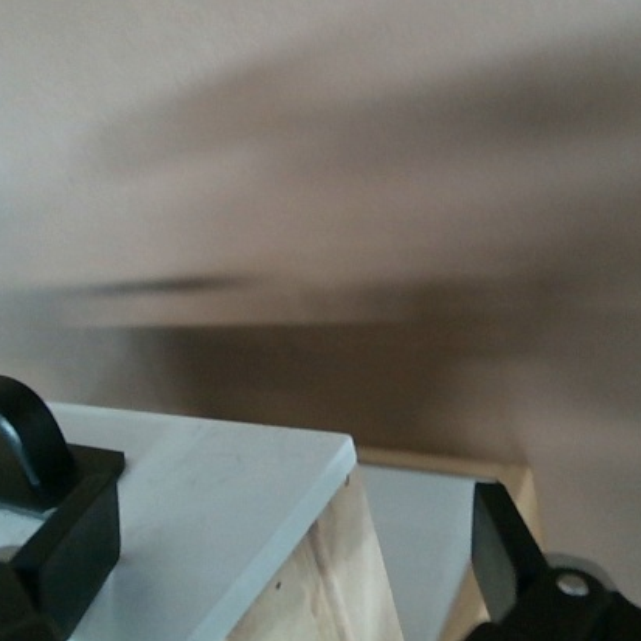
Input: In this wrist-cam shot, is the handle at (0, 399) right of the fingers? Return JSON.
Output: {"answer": false}
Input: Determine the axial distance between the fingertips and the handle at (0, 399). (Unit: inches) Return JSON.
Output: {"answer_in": 0.3}
